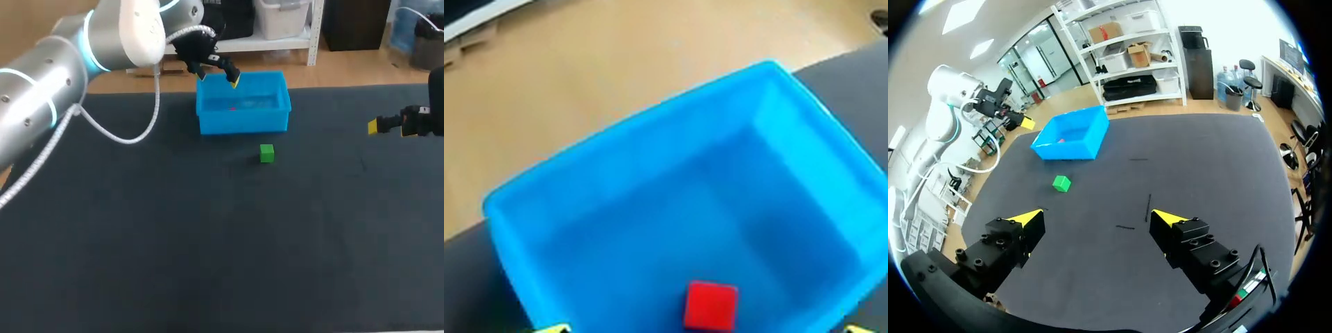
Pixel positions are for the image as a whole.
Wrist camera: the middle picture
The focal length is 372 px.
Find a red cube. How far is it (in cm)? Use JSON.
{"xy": [712, 305], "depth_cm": 21.7}
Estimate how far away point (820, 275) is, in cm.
26.4
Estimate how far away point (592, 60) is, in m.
1.287
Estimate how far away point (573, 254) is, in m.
0.247
